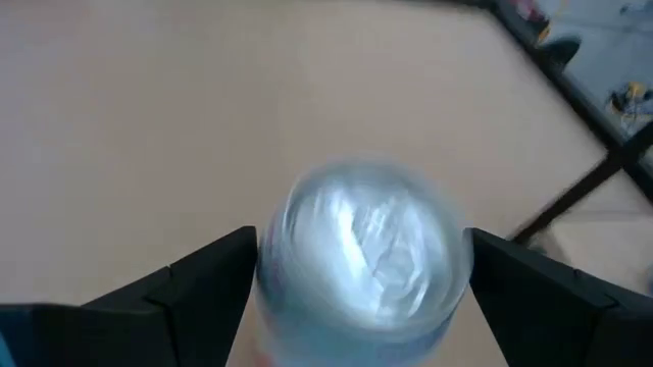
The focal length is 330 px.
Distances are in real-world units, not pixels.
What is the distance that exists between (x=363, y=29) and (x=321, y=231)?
1.448 ft

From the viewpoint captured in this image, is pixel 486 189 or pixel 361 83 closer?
pixel 486 189

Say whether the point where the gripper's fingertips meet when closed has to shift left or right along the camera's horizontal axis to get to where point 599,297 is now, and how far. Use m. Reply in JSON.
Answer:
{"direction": "right", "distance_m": 0.041}

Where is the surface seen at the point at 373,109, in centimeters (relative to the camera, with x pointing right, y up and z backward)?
(4.3, 7.9, -34.9)

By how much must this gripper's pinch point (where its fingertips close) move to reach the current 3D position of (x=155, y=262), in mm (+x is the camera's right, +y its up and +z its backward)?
(-114, -27, -82)

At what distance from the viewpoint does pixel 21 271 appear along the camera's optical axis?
0.17 m

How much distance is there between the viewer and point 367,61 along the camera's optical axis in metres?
0.41

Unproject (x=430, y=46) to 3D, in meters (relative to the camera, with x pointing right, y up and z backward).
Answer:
(0.141, 0.200, -0.475)

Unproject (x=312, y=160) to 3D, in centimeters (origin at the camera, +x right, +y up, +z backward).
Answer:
(-1.7, 2.0, -28.1)

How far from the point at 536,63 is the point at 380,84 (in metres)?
0.27

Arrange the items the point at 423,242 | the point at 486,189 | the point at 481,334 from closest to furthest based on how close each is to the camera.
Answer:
the point at 423,242 < the point at 481,334 < the point at 486,189

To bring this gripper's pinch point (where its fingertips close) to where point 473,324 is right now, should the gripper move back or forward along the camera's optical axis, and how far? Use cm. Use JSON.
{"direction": "forward", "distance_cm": 9.9}

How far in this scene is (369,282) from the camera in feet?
0.30

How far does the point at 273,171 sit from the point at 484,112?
0.890ft

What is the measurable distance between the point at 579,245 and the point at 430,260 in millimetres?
189

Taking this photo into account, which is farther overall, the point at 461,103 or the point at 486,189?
the point at 461,103

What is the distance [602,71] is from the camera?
8.752ft

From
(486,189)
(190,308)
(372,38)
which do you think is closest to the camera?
(190,308)

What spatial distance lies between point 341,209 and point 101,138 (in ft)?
0.79

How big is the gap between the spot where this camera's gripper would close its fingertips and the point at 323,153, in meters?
0.19

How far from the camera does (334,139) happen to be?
30.6cm

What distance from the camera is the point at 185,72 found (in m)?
0.32

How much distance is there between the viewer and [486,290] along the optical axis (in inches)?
3.64

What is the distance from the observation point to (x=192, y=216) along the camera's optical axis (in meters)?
0.22

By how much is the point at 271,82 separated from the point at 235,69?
0.135 ft

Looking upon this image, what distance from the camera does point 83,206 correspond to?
8.20 inches

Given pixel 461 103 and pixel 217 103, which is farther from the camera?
pixel 461 103
